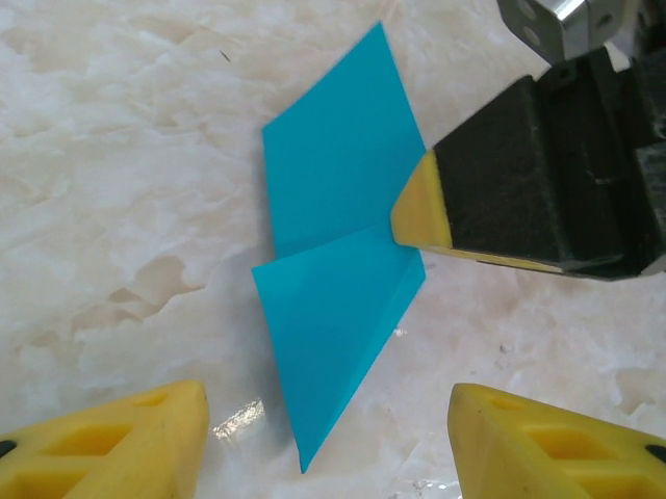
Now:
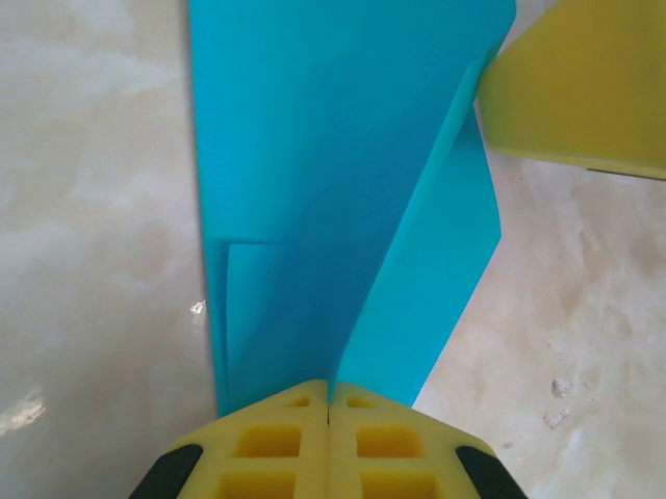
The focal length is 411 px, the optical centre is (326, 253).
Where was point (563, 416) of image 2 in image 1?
[508, 363]
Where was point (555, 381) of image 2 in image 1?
[502, 345]
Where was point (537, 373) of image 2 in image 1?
[489, 340]
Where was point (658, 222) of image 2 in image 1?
hidden
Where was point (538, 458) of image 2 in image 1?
[493, 382]
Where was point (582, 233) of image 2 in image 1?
[516, 270]
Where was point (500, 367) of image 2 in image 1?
[466, 334]
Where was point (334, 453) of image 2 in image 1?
on the gripper
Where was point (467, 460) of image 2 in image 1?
on the gripper
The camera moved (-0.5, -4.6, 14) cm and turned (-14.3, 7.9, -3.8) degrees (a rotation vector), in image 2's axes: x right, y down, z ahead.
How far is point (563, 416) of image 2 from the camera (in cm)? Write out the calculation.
Match in image 1: (508, 363)
Lens distortion: small
Corrected for the turn = (508, 363) rotated by (14.3, -7.9, 3.8) degrees = (435, 264)
Shift in y = 264 - 416 = -152 px
Pixels from centre = 264 - 253 = 11 px
Depth = (focal length * move down - pixels from centre * move ahead) / shift = (411 * (-4.6) - 11 * 14) / (-152) = (-1890.6 - 154) / (-152) = -2044.6 / (-152) = 13.5 cm
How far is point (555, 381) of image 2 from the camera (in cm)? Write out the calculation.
Match in image 1: (502, 345)
Lens distortion: small
Corrected for the turn = (502, 345) rotated by (14.3, -7.9, 3.8) degrees = (432, 248)
Shift in y = 248 - 381 = -133 px
Pixels from centre = 248 - 253 = -5 px
Depth = (focal length * move down - pixels from centre * move ahead) / shift = (411 * (-4.6) - (-5) * 14) / (-133) = (-1890.6 - (-70)) / (-133) = -1820.6 / (-133) = 13.7 cm
